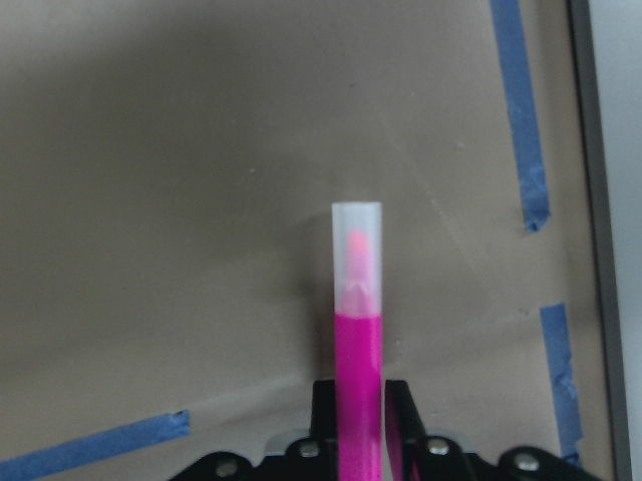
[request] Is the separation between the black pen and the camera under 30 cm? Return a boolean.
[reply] This image doesn't seem to have a black pen in it.
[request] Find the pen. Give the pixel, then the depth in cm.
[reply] <357, 352>, 14.9 cm
